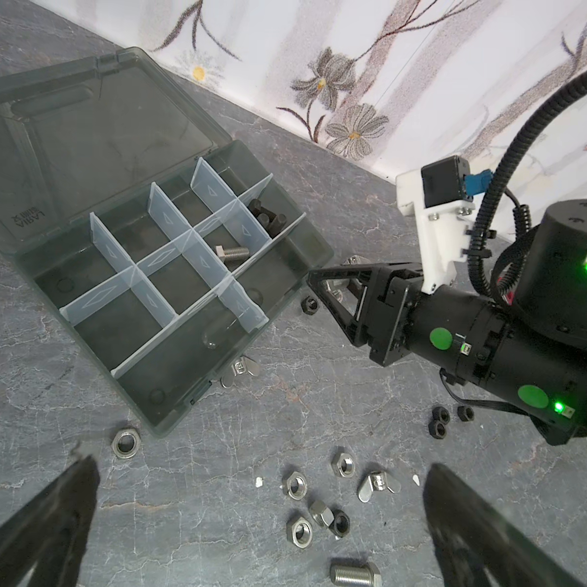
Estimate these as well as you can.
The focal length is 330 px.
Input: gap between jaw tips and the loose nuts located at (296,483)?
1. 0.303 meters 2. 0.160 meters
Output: 1
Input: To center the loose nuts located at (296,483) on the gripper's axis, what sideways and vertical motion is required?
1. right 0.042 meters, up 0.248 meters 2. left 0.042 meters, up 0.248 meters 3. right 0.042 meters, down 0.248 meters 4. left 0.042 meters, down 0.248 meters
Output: 3
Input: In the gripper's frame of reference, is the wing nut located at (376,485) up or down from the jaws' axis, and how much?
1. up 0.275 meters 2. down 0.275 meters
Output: 2
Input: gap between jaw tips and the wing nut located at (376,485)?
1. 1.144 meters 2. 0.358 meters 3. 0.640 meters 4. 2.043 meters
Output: 2
